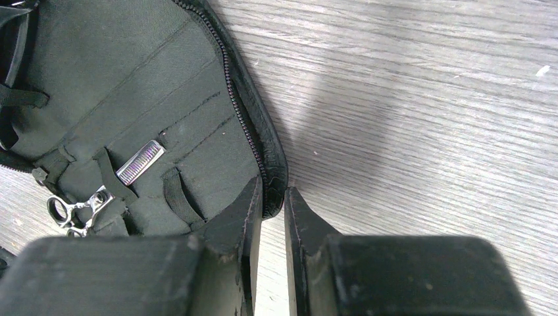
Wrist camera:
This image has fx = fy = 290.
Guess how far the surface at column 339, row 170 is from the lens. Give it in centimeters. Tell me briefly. From the lens, the surface at column 339, row 170 is about 14.2 cm away.
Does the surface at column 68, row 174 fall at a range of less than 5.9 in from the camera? No
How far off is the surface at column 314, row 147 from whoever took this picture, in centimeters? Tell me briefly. The estimated depth of the surface at column 314, row 147 from the camera is 14.3 cm.
